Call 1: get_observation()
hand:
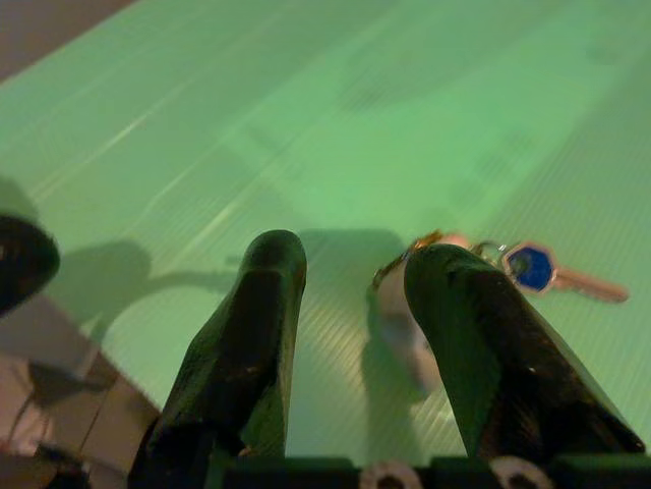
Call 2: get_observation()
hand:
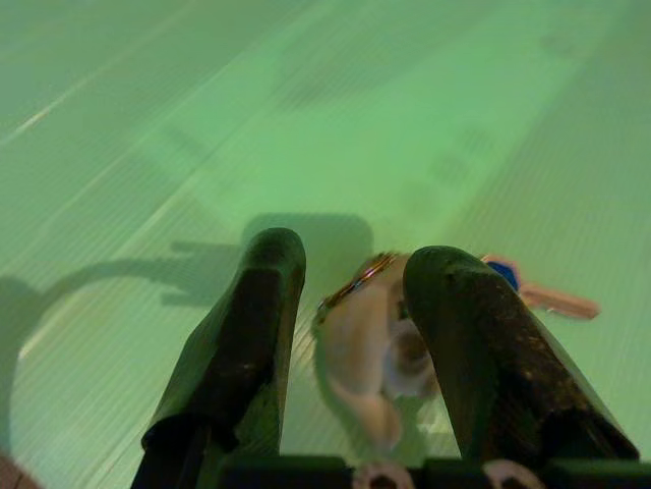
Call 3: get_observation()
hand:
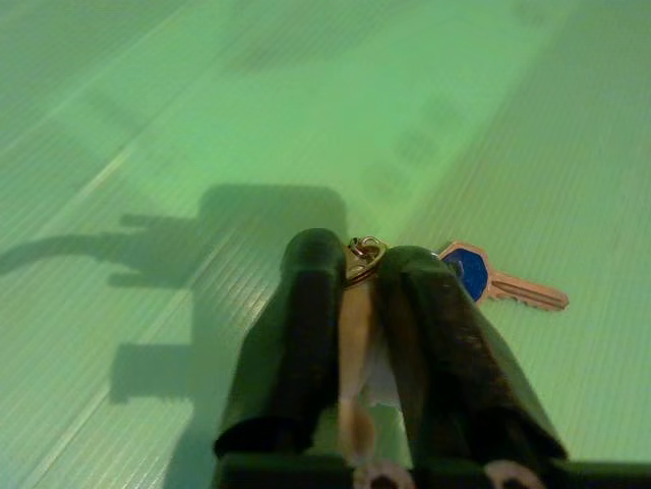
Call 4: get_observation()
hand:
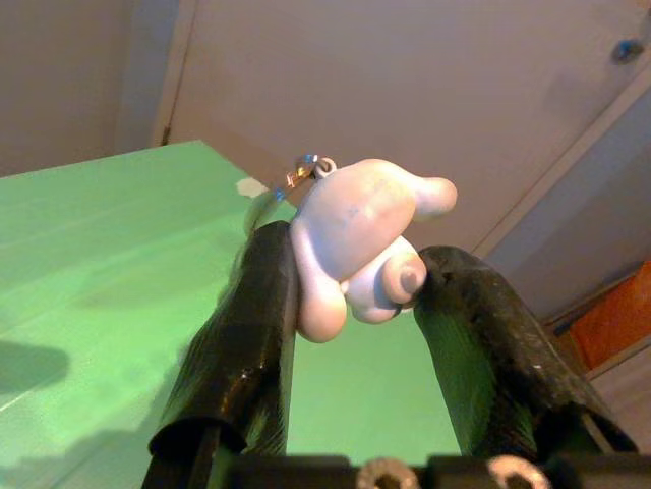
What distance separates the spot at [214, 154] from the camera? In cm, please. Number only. 61.8
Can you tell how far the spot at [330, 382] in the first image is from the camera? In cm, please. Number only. 15.3
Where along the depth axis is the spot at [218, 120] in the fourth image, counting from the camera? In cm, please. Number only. 91.0
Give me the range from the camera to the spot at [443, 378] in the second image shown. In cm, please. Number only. 8.5
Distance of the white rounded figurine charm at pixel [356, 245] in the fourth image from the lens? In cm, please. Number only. 8.6
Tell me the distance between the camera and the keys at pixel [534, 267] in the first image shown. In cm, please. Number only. 17.7
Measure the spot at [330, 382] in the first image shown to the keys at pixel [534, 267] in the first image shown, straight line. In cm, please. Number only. 10.1
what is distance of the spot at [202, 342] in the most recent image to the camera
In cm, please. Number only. 6.3
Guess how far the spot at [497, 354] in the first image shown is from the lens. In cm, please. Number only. 6.4
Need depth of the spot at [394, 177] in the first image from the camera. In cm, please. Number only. 20.3
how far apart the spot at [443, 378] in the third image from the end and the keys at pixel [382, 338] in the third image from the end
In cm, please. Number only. 2.3
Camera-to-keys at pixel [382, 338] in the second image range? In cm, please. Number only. 10.6
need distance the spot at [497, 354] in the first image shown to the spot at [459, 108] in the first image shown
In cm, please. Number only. 19.4
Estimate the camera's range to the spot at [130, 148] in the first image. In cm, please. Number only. 21.1
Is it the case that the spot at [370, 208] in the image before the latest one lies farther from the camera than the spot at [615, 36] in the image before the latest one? No.
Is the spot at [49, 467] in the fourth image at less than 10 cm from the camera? No.
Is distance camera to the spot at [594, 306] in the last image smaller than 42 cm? No.
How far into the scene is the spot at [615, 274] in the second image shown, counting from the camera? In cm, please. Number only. 16.5
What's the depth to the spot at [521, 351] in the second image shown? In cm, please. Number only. 6.1
